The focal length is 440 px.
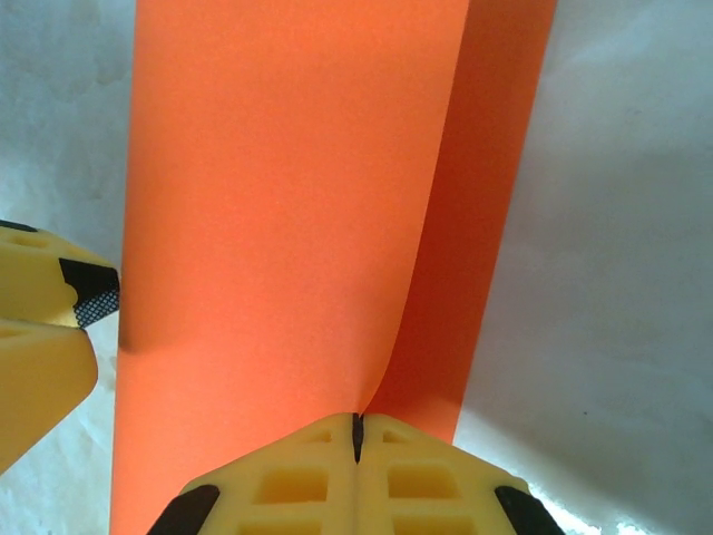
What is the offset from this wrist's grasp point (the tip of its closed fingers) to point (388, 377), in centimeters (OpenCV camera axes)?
(0.7, -1.0, 1.4)

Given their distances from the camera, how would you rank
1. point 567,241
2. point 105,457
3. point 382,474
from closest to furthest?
point 382,474 < point 567,241 < point 105,457

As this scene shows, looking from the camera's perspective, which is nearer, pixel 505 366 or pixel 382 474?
pixel 382 474

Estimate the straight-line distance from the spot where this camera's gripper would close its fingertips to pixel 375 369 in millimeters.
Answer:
17

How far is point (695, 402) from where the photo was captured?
8.0cm

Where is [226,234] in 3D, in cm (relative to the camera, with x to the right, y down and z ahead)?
(-3.3, -1.0, 11.1)

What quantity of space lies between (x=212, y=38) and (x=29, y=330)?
7.8 centimetres

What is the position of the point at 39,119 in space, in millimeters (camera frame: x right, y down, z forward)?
(-142, -68, 194)

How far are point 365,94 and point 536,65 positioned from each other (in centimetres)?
3.6

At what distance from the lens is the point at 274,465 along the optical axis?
71 mm

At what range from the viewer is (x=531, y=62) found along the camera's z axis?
8.9 cm

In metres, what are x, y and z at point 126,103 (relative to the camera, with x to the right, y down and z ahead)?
(-0.085, -0.062, 0.160)

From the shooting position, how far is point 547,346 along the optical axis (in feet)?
0.304

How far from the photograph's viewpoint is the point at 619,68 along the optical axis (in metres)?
0.082

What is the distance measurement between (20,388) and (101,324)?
0.105 m

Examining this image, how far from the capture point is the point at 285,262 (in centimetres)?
10.8

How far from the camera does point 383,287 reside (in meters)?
0.103

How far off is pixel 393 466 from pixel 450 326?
0.039 meters

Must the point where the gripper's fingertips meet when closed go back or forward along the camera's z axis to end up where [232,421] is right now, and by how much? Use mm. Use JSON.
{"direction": "forward", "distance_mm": 26}

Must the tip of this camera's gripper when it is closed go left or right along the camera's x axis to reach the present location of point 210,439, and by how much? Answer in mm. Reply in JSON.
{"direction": "left", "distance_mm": 42}

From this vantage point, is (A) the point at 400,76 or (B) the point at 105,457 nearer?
(A) the point at 400,76

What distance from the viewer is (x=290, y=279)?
10.8 cm

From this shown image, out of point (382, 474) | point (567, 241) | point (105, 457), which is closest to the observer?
point (382, 474)

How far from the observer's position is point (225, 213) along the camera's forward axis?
11.1cm

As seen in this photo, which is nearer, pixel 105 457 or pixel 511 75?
pixel 511 75

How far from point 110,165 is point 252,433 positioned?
0.119m

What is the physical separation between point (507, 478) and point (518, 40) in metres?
0.083
